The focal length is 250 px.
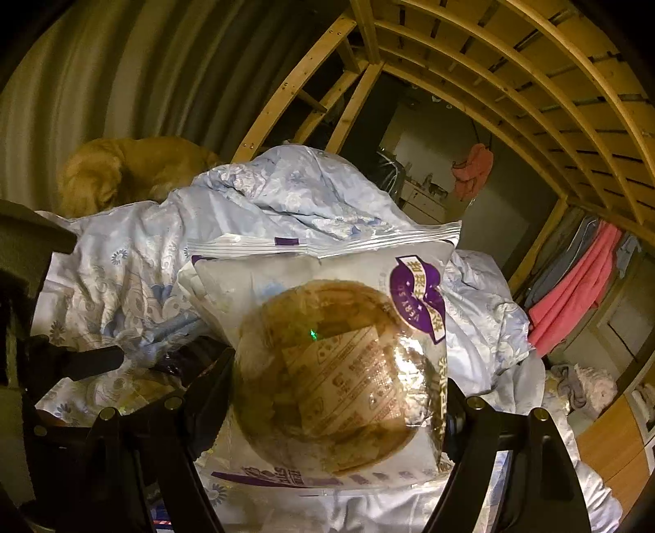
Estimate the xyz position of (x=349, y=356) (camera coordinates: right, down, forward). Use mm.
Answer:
(8, 23, 80)

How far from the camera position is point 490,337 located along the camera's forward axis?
56.6 centimetres

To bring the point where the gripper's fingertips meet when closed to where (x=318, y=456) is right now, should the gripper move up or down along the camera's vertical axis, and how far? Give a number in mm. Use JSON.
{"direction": "down", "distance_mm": 23}

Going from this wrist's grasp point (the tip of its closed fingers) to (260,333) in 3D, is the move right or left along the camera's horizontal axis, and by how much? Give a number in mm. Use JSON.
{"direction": "left", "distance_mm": 24}

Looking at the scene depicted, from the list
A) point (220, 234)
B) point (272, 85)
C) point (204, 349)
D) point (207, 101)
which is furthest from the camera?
point (272, 85)

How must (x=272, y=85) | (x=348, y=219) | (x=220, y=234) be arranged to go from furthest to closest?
(x=272, y=85) > (x=348, y=219) > (x=220, y=234)

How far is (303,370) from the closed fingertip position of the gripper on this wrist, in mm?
49

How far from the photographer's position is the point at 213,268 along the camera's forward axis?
0.100m

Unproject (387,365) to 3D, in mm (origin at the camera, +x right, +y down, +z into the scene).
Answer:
(21, 26, 78)

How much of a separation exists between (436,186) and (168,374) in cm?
255.5

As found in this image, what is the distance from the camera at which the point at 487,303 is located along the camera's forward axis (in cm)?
61.2

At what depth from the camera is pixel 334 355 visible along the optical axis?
80mm

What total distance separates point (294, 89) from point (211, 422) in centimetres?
85.1

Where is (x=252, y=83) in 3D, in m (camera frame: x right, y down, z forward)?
(-0.485, -1.384, 1.269)

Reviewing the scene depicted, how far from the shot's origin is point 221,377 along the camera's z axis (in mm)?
85

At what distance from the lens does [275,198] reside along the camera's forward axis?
1.784 ft

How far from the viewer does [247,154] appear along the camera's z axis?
0.736 meters

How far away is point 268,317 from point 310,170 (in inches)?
23.23

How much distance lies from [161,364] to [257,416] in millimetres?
213

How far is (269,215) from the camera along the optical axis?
0.557 metres

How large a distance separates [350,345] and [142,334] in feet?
1.007

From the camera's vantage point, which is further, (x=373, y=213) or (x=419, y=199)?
(x=419, y=199)

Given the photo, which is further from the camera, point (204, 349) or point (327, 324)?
point (204, 349)

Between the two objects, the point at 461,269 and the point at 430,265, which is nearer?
the point at 430,265

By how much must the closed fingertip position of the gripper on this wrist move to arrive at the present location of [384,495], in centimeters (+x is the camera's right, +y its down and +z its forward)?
(6.2, 18.1, 5.9)

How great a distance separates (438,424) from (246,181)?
0.611 m

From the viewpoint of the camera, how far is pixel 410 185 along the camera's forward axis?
1821mm
